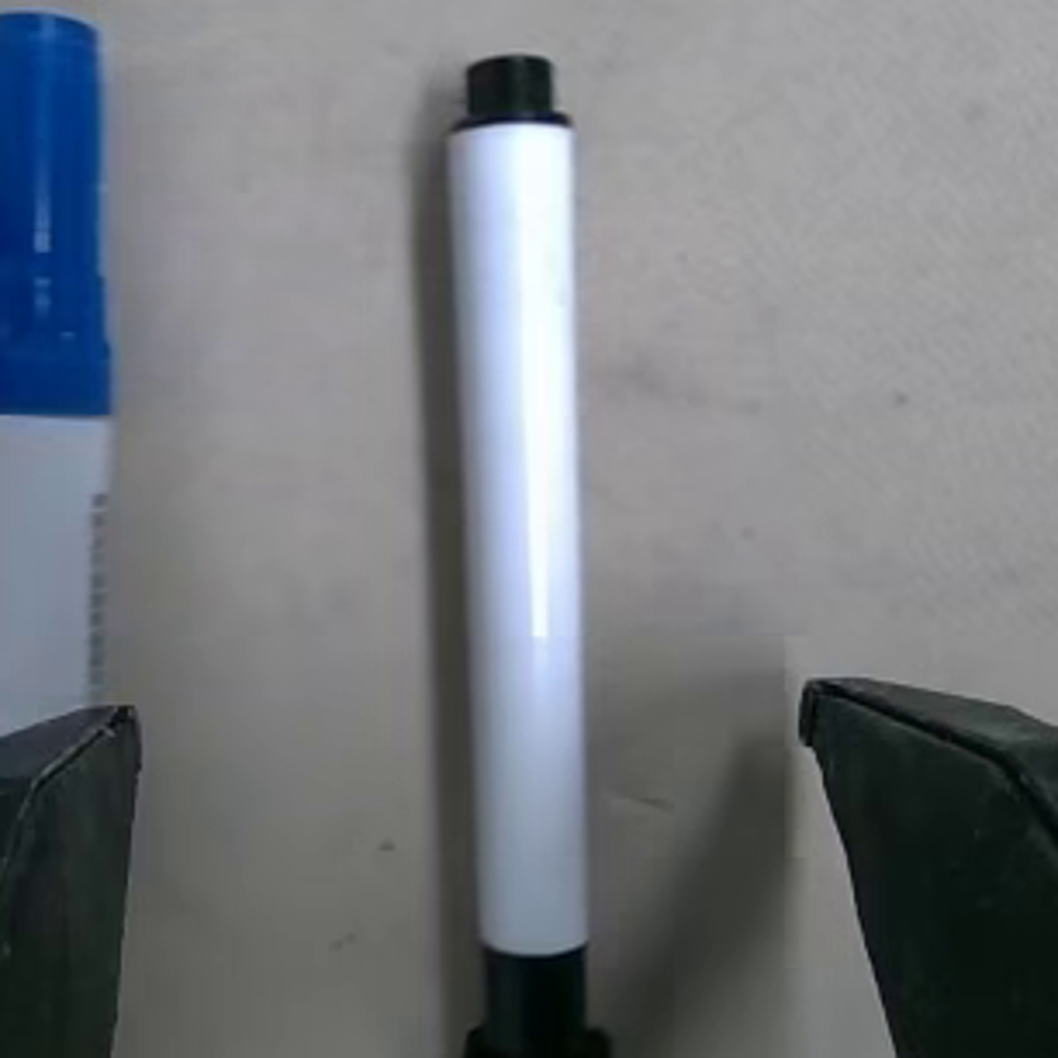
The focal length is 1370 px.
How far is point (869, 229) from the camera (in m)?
0.10
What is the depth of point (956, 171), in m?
0.10
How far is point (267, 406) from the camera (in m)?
0.11
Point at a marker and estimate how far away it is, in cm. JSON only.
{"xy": [32, 375], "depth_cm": 10.4}
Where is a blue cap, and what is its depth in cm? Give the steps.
Pixel: (32, 305)
Endpoints: (31, 15), (31, 413)
Apparent size = 413 - 15 = 398 px
True size ≈ 3.0 cm
Depth = focal length × true size / apparent size = 1370 × 3.0 / 398 = 10.3 cm
